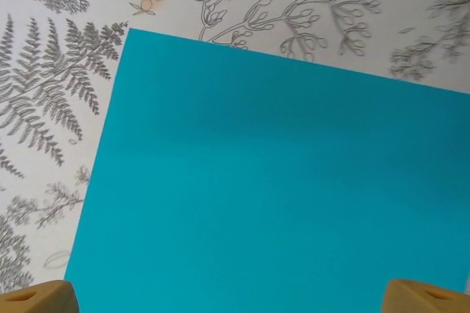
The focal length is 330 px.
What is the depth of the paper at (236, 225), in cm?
16.5
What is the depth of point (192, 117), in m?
0.173
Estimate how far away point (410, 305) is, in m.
0.081
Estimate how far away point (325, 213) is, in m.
0.156
